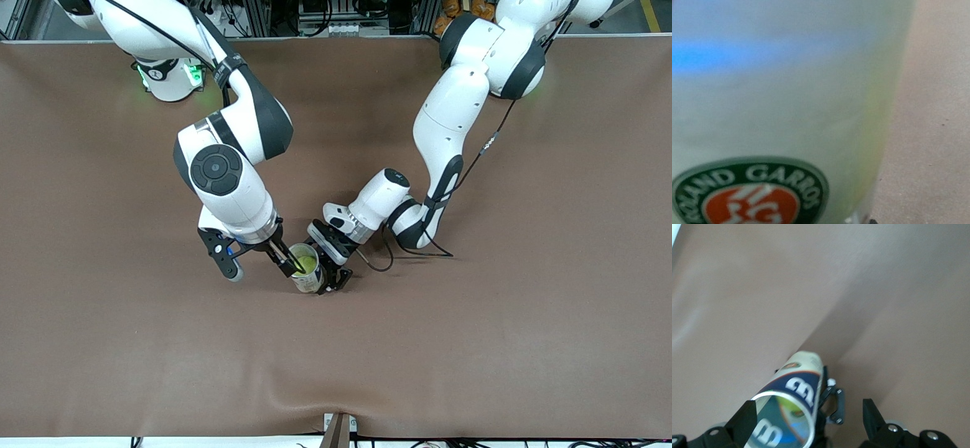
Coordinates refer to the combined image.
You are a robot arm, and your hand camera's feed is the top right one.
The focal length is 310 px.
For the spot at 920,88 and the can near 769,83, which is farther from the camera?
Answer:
the spot at 920,88
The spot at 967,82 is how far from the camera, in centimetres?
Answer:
around 28.4 cm
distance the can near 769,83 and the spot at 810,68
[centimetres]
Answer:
around 1.0 cm
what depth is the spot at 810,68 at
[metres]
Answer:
around 0.069 m
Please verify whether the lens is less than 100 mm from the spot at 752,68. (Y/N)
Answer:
Y
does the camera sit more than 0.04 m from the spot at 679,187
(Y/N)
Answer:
Y
